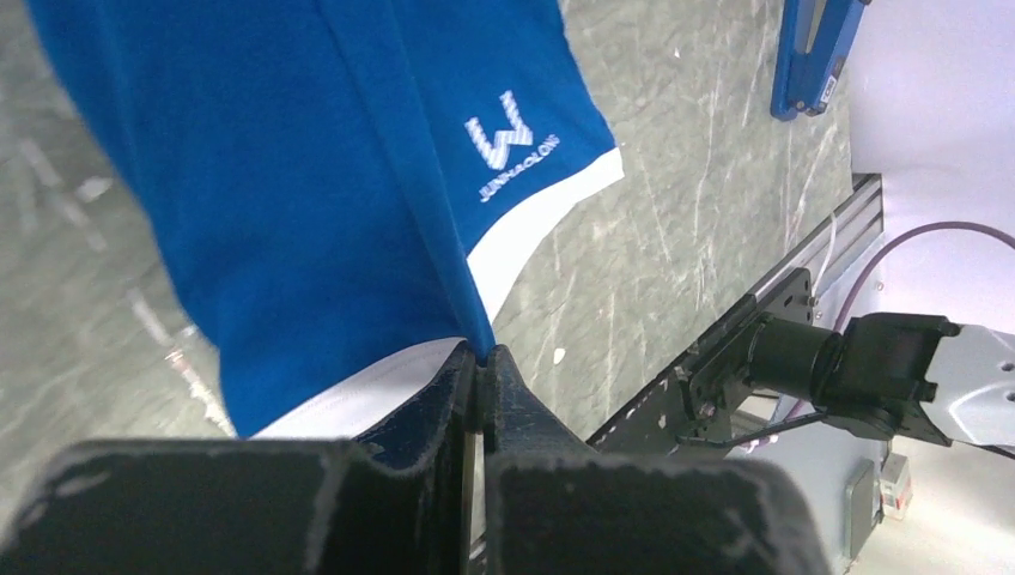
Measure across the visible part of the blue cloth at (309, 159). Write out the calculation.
True span ≈ 21.7 cm
Opposite edges: (148, 214), (577, 69)
Span in pixels = √((577 - 148)² + (214 - 69)²) = 453 px
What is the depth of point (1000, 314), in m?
0.554
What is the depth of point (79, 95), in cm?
17.1
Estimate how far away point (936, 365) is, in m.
0.335
